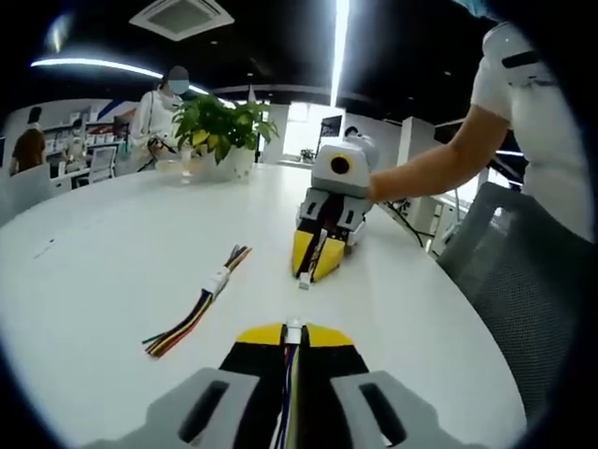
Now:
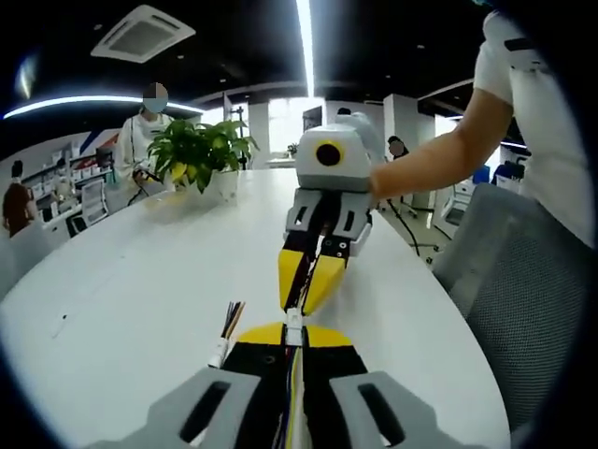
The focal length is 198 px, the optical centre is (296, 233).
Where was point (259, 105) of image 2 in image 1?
[280, 105]
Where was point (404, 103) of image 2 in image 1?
[422, 127]
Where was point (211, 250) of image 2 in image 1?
[221, 208]
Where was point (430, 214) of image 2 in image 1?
[430, 239]
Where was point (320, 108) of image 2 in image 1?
[339, 117]
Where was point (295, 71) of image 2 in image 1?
[321, 78]
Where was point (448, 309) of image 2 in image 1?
[454, 290]
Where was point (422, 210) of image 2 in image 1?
[423, 234]
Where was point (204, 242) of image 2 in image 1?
[213, 202]
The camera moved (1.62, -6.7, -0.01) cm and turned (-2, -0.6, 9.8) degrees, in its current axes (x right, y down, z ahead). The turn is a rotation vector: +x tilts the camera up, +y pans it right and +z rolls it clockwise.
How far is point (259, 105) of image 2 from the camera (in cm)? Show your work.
In image 1: (280, 105)
Lens distortion: too large to triangulate
Estimated depth ≈ 473.8 cm
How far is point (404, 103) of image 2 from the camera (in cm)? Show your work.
In image 1: (422, 127)
Lens distortion: too large to triangulate
Estimated depth ≈ 361.8 cm
